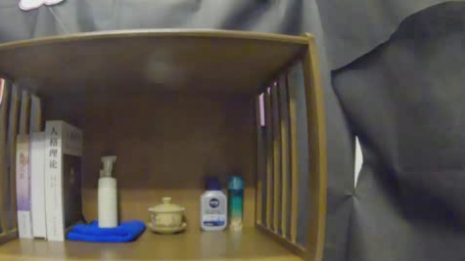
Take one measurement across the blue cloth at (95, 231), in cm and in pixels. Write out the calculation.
Physical size ≈ 15.9 cm
Endpoints: (69, 231), (143, 231)
Apparent size = 143 - 69 = 74 px
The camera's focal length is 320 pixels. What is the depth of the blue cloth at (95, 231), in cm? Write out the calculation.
Depth = focal length * physical size / apparent size = 320 * 15.9 / 74 = 68.8 cm
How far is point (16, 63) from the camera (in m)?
0.47
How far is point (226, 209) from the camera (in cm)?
74.9
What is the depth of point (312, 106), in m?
0.43
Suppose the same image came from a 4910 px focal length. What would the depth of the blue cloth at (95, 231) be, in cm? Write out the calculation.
Depth = focal length * physical size / apparent size = 4910 * 15.9 / 74 = 1055.0 cm
